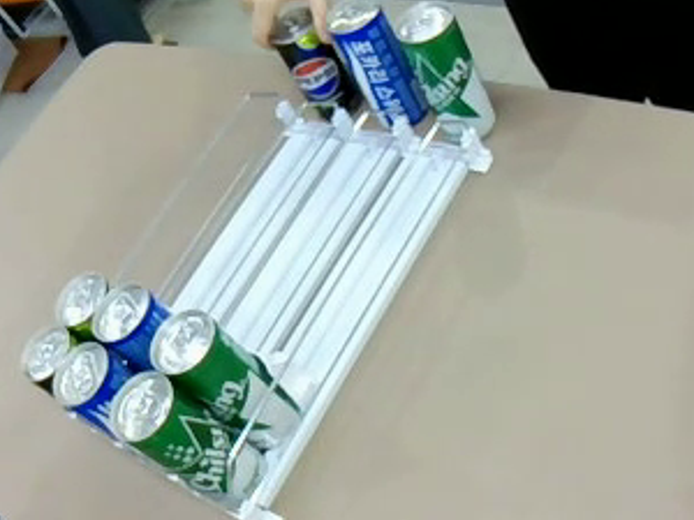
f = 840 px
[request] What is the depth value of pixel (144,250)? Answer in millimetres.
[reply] 877 mm
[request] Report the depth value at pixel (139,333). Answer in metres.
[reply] 0.601 m
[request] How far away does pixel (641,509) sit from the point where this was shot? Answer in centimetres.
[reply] 51.2 cm
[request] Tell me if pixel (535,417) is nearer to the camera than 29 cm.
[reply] no
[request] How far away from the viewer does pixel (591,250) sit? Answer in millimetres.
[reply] 643 mm
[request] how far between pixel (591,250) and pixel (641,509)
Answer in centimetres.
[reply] 21.6 cm
